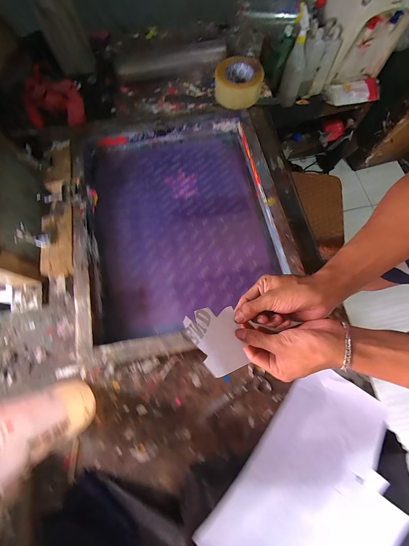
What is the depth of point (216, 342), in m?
0.259
